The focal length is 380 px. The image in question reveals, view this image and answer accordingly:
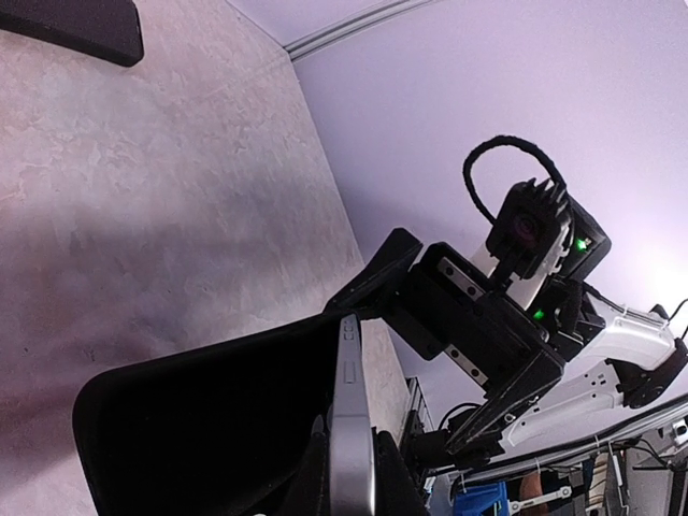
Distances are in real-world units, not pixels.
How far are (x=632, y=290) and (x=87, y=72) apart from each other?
0.88m

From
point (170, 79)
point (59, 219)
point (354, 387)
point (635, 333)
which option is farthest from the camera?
point (635, 333)

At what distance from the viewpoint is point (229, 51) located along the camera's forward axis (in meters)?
0.41

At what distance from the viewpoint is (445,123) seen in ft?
2.21

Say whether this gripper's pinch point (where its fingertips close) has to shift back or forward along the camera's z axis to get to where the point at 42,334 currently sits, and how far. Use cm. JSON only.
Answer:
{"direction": "forward", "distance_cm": 3.6}

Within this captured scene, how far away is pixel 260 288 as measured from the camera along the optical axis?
0.33 m

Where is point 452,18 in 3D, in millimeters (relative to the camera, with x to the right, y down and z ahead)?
(214, -482, 639)

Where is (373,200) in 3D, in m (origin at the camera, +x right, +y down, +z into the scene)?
(0.055, -0.113, 0.730)

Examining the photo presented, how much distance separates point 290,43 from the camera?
2.263ft

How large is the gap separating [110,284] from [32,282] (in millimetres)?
48

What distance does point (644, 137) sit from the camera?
0.56 metres

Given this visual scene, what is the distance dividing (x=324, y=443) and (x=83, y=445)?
0.06m

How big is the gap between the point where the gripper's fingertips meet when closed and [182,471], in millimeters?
52

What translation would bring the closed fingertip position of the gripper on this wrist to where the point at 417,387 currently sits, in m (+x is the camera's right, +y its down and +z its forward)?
(0.150, 0.219, 0.662)

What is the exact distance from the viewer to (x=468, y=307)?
0.23m

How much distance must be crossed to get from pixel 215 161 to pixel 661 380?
0.59m

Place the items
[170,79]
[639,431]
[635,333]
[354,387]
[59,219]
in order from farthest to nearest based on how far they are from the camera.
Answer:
[639,431] > [635,333] > [170,79] > [59,219] > [354,387]

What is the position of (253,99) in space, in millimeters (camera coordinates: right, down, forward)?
(-116, -200, 440)

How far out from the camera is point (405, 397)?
0.65 metres

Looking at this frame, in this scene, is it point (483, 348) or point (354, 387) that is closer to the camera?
point (354, 387)

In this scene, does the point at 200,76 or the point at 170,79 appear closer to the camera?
the point at 170,79

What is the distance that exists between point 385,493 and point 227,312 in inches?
9.00

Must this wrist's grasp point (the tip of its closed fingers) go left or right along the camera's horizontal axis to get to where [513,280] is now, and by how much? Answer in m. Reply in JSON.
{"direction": "right", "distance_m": 0.103}

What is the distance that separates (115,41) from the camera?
0.20 meters

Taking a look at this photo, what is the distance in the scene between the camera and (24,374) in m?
0.12

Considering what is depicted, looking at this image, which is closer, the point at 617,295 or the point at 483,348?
the point at 483,348

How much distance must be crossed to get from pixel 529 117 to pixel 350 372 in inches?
27.51
